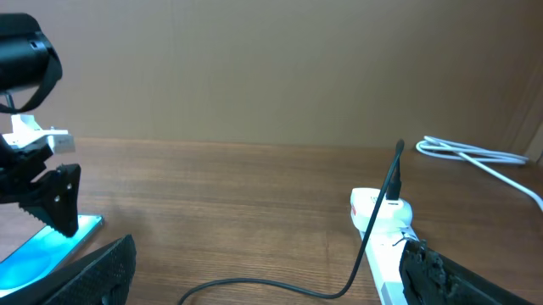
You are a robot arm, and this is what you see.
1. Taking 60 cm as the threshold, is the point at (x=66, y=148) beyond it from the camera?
Nope.
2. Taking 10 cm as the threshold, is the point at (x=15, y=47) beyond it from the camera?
Yep.
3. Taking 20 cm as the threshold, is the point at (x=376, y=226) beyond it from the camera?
Yep.
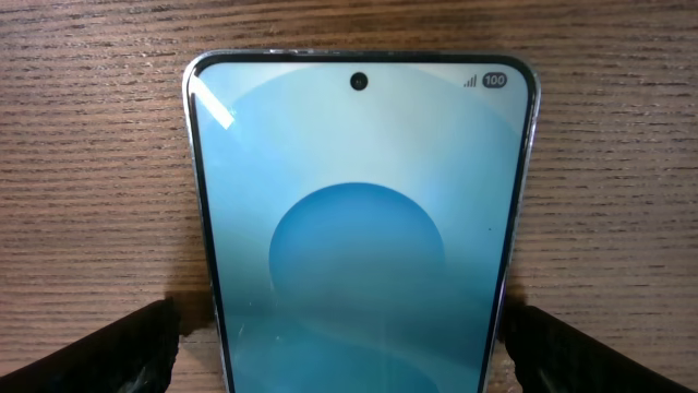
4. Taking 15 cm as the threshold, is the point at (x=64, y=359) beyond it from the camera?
Nope.
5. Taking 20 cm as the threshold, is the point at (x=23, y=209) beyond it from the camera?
Nope.
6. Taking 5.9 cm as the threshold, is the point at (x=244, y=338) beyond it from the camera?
Yep.
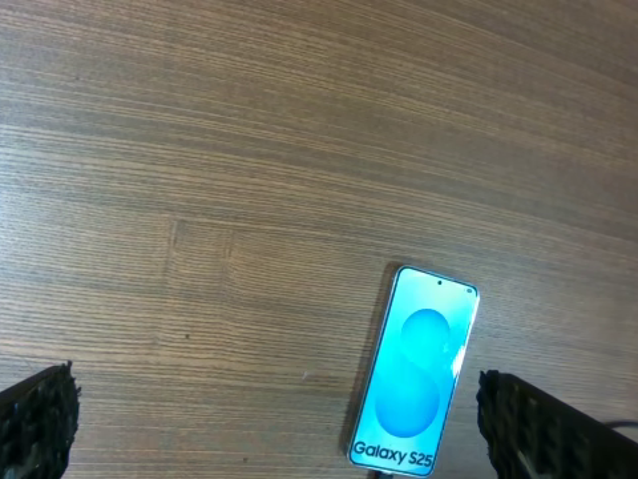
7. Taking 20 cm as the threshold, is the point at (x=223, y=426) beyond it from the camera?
Yep.
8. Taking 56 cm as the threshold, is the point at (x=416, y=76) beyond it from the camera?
Nope.
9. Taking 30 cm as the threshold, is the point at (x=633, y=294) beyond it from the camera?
Yep.
